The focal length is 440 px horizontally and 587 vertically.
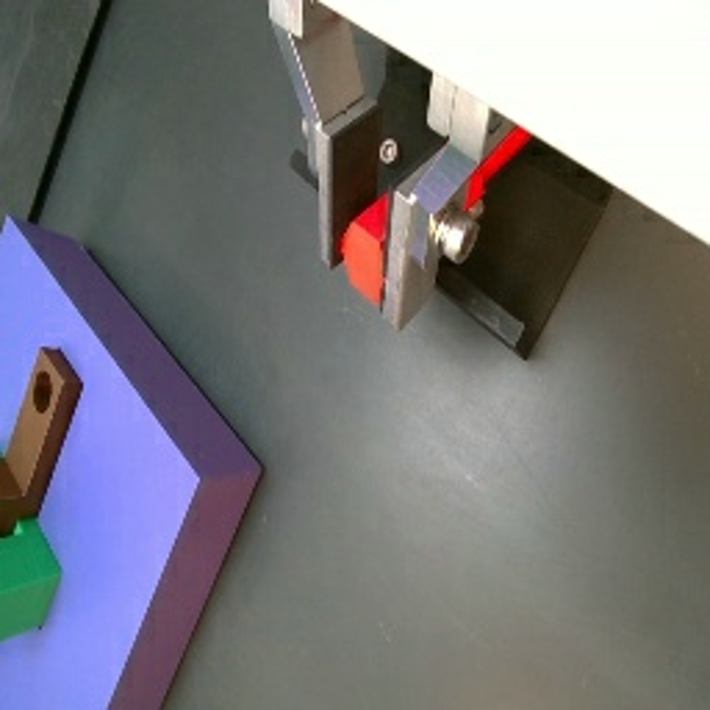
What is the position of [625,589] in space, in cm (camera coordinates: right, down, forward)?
(11.3, 7.1, 17.5)

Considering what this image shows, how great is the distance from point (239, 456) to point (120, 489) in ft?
0.211

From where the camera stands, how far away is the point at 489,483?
20.1 centimetres

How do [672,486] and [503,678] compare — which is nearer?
[672,486]

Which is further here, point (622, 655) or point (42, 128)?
point (42, 128)

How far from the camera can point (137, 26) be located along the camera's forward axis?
0.341 metres

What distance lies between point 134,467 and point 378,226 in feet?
0.553

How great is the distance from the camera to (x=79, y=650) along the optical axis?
241mm

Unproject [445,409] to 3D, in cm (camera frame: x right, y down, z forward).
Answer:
(4.8, 1.9, 21.3)

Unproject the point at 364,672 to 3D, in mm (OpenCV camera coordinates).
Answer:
(9, 121, 221)

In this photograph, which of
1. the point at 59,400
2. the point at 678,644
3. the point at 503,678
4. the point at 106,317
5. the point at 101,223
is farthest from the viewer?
the point at 101,223

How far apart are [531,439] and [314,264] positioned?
135 millimetres

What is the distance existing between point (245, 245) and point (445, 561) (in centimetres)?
18.3

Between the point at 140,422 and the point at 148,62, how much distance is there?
0.226 metres

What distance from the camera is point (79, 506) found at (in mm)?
249

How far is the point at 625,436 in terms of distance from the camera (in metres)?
0.178

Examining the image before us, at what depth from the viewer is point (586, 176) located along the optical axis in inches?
7.16

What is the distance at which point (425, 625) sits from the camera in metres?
0.210

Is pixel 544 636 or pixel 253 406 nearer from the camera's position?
pixel 544 636

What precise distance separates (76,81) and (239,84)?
7.58 inches

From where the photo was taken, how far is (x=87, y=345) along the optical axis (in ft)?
0.839

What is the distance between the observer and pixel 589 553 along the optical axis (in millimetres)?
181

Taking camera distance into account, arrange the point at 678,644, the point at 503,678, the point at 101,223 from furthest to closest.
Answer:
the point at 101,223 → the point at 503,678 → the point at 678,644
